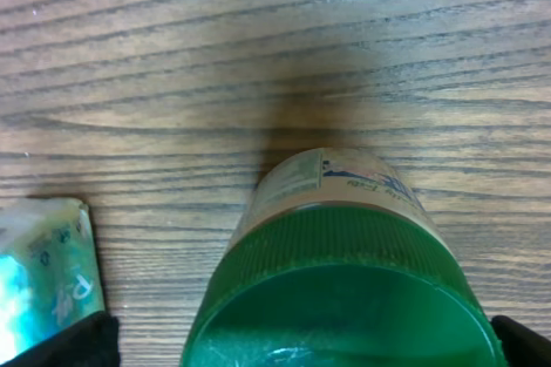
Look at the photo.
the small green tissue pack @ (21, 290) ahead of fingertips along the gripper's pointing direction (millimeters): 21
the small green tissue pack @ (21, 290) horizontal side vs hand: left
